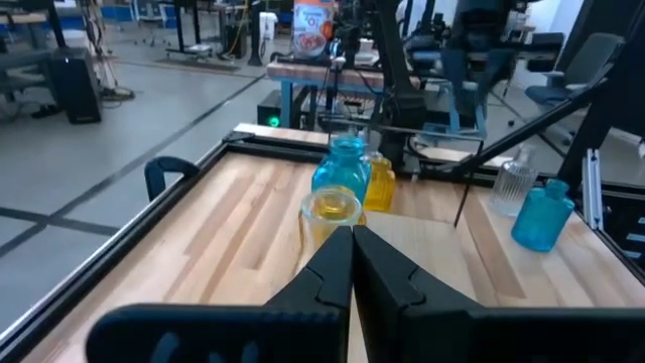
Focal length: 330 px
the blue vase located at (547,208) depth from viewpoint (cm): 49.7
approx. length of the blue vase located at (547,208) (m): 0.116
